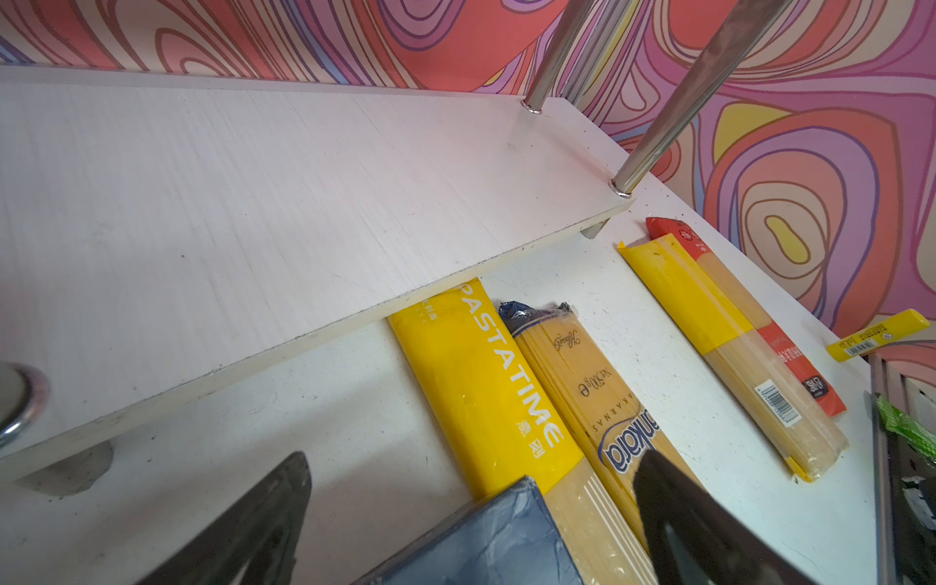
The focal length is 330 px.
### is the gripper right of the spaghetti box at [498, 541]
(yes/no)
no

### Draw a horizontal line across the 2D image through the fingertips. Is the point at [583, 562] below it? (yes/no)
yes

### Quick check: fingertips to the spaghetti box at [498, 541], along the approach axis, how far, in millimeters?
9 millimeters

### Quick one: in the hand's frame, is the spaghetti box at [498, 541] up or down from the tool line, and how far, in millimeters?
down by 49 millimeters

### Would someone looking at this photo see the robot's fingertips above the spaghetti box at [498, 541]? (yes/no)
yes

